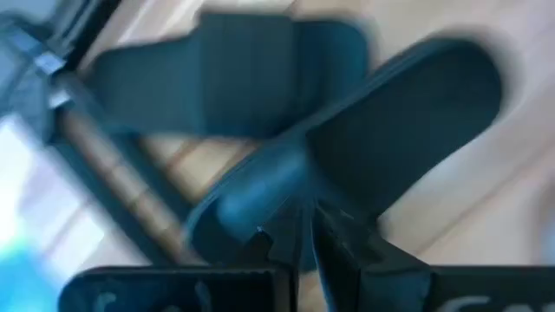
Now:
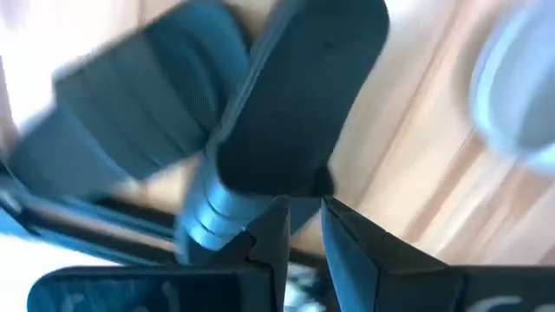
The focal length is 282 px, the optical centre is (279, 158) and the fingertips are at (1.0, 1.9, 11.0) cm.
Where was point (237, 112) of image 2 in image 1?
[339, 108]
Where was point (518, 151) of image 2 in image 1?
out of view
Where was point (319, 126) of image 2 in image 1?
[397, 169]
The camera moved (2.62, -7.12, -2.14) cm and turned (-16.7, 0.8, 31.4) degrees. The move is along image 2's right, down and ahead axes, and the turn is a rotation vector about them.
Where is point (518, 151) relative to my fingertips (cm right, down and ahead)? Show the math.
Same point in image 1: out of view, so can't triangulate
Estimated depth ~ 20.9 cm
Right of the camera ~ 17.9 cm
Down from the camera ~ -0.5 cm
From the fingertips = (right, down, depth) - fingertips = (17.9, -0.5, 20.9) - (1.0, 1.9, 11.0) = (16.9, -2.4, 9.9) cm
Between the fingers? no
